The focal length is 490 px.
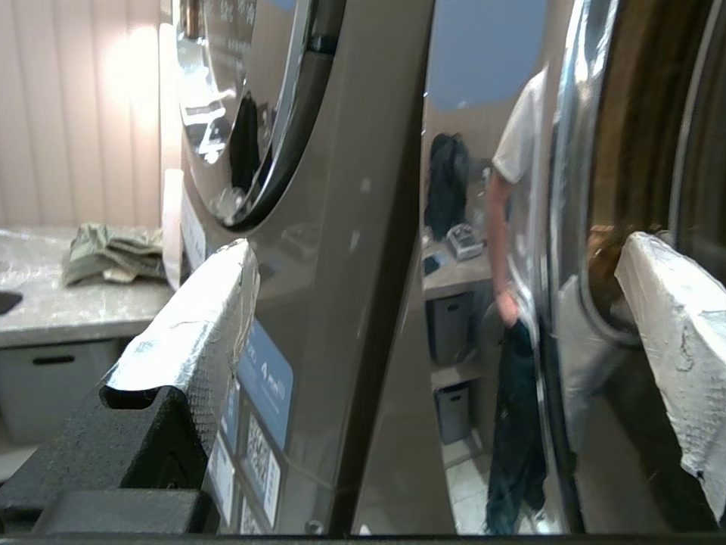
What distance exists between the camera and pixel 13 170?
50.31 inches

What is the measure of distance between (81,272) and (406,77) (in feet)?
3.511

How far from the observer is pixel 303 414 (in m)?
0.405

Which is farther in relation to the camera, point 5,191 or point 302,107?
point 5,191

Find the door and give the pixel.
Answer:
[518,317]

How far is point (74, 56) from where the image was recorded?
1.215 m

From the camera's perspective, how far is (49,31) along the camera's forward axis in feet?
3.850

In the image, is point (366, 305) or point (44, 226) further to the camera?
point (44, 226)

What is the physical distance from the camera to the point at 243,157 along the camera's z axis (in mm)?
478

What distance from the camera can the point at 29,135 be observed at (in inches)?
49.44

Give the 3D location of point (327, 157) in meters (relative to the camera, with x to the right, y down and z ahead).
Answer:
(-0.024, -0.079, 0.344)

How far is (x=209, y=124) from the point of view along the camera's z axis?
590 mm

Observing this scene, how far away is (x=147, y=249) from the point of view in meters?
1.182

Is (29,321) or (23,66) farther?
(23,66)

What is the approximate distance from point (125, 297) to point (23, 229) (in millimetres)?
434

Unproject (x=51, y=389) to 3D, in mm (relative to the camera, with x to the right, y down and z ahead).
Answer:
(-719, 270, 1179)

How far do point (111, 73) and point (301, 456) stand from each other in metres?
1.208

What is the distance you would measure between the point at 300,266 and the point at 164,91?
114.3 cm
